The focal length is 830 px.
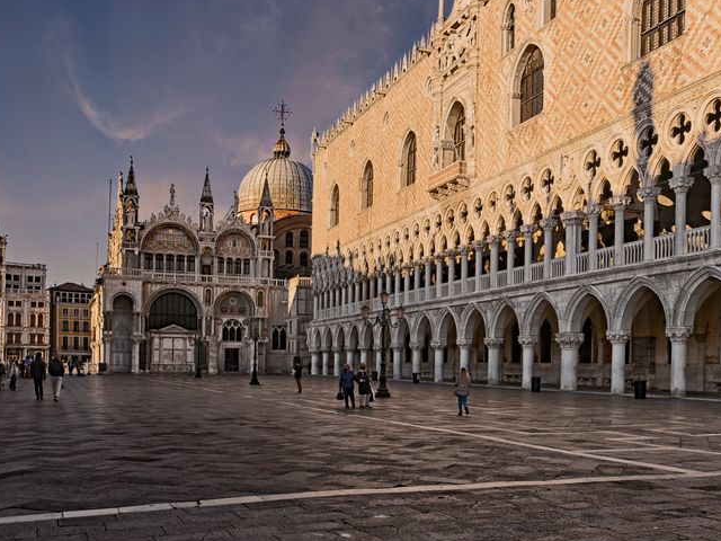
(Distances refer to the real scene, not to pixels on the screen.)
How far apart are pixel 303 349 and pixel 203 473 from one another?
67006 mm

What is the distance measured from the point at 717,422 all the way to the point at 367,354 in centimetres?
4056

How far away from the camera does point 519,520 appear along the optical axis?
663cm

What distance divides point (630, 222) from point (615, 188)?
6.68 meters

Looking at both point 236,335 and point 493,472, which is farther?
point 236,335

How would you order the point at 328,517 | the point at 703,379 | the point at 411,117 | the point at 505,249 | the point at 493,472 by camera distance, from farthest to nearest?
the point at 411,117
the point at 505,249
the point at 703,379
the point at 493,472
the point at 328,517

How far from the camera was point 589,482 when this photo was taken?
8551 mm

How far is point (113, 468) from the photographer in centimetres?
954

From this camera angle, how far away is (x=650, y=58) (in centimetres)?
2794

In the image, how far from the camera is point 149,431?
47.0ft

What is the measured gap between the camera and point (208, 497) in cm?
756

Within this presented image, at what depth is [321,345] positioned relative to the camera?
63539 millimetres

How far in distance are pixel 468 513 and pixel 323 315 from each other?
57353 mm

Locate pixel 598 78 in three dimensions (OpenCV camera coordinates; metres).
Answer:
(8.85, -7.13, 30.68)

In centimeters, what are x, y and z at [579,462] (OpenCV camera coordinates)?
(270, 236, 1017)

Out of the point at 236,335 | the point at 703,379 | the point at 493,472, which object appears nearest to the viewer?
the point at 493,472

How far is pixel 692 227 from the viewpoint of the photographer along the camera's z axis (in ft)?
107

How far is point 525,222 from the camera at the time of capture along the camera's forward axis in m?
35.0

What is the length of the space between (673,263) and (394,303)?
84.0 feet

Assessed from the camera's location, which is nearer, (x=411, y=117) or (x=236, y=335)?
(x=411, y=117)

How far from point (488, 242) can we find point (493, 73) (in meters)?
8.04

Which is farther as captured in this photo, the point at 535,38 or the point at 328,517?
the point at 535,38

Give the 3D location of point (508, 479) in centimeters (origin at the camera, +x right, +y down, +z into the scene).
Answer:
(158, 222, 881)
